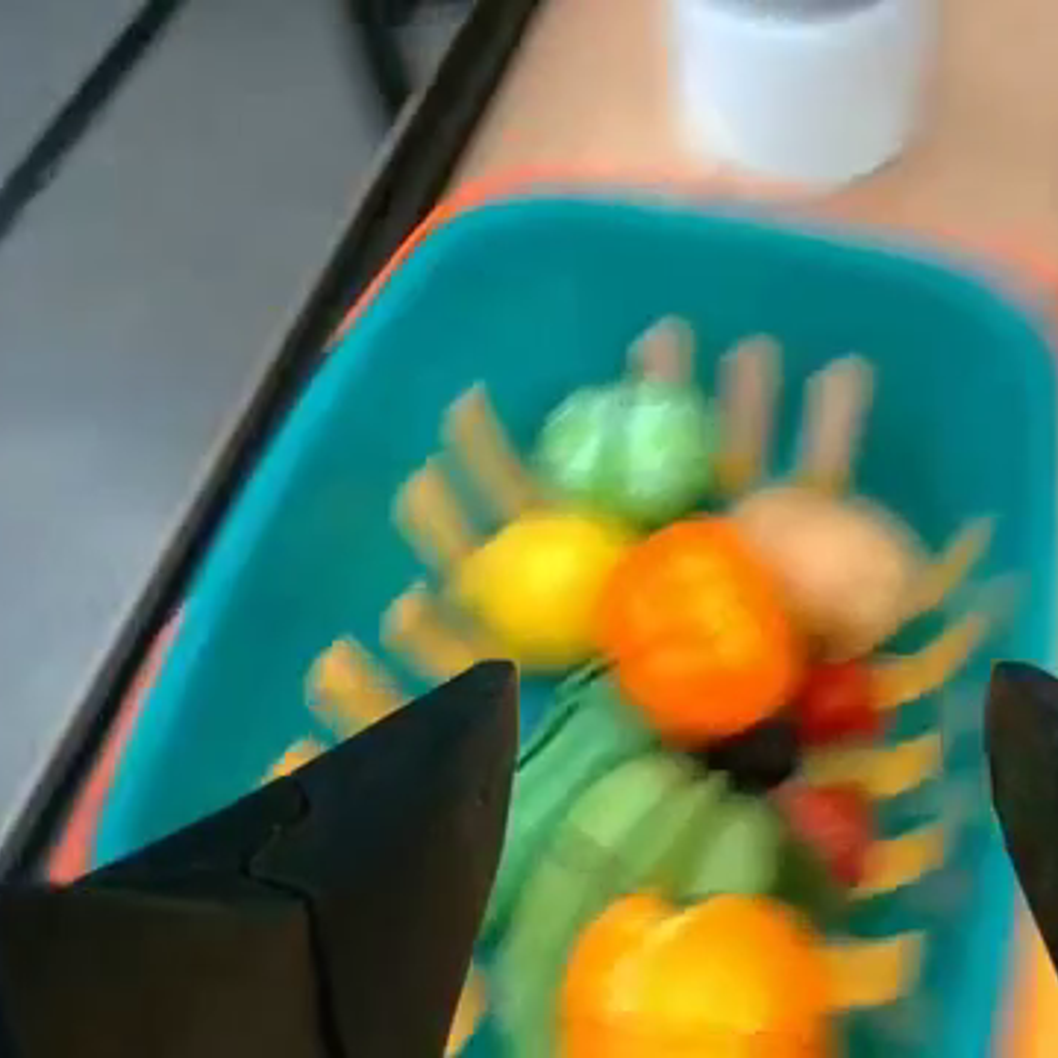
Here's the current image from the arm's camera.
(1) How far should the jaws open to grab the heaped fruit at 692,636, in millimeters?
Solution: Roughly 43 millimeters.
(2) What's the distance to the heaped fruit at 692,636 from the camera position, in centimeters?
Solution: Roughly 21.2 centimeters.
